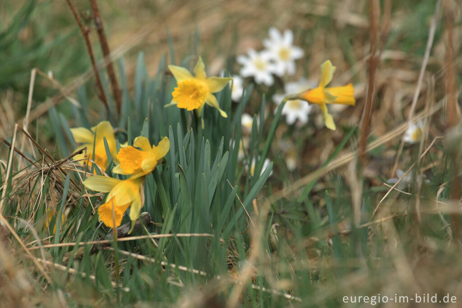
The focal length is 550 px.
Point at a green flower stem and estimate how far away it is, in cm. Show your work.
Pixel: (270, 137)
Edges: (255, 177), (286, 96)
Size in pixels = sqrt((286 - 255)^2 + (177 - 96)^2) = 87 px
Real size: about 7.2 cm
Depth = focal length * real size / size in pixels = 550 * 7.2 / 87 = 45.5 cm
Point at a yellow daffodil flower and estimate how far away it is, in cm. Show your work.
Pixel: (328, 94)
Edges: (326, 61), (330, 128)
Size in pixels = sqrt((330 - 326)^2 + (128 - 61)^2) = 67 px
Real size: about 5.5 cm
Depth = focal length * real size / size in pixels = 550 * 5.5 / 67 = 45.1 cm
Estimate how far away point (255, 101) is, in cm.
64.7
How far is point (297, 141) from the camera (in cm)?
62.4
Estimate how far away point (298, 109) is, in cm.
60.2
